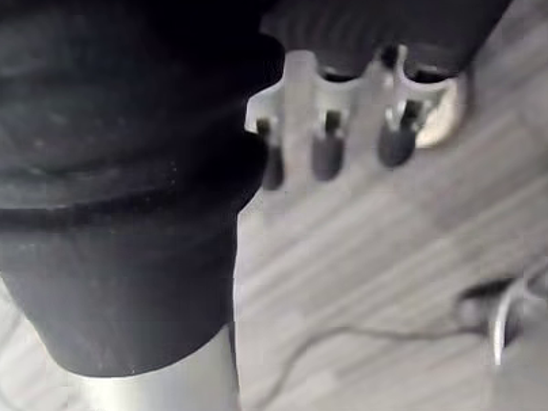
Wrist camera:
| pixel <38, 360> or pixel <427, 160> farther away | pixel <38, 360> |
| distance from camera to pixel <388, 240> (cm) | 60.0 |
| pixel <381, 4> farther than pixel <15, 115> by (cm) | 2.6 |
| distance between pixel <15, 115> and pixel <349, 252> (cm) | 60.7 |
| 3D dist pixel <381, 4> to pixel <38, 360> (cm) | 102.2 |
